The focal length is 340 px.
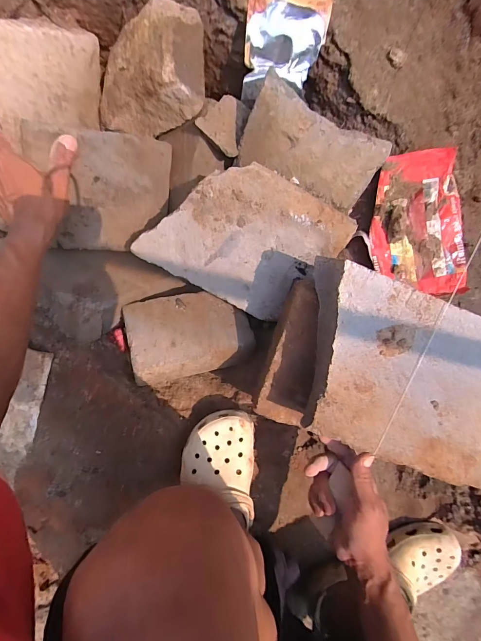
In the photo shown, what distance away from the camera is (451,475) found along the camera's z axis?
40.7 cm

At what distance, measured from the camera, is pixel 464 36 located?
1.589ft

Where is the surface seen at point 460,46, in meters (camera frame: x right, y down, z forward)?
(0.315, -0.391, 0.489)

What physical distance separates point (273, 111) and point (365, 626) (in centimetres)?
61.8

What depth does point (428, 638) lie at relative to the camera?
570mm

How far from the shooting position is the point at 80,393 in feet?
1.74

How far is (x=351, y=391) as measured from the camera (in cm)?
38.7

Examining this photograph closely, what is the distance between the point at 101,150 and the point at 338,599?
2.103 feet

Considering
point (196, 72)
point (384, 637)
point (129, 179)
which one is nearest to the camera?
point (384, 637)

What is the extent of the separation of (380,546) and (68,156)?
1.964ft

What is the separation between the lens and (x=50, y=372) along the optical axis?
517mm

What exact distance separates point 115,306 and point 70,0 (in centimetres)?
44.8

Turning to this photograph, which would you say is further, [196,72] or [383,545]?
[196,72]

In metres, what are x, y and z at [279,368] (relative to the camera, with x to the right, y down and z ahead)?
(0.054, 0.066, 0.460)

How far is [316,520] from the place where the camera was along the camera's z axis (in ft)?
1.43

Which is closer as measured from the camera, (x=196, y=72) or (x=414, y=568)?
(x=196, y=72)

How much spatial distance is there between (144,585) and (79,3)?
710mm

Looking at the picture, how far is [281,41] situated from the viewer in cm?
49.1

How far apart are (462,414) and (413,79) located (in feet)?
1.55

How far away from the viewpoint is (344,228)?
18.67 inches

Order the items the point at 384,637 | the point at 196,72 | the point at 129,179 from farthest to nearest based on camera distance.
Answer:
the point at 129,179, the point at 196,72, the point at 384,637

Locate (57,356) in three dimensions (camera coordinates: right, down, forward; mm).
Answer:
(-284, 56, 518)

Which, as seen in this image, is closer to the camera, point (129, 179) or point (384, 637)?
point (384, 637)
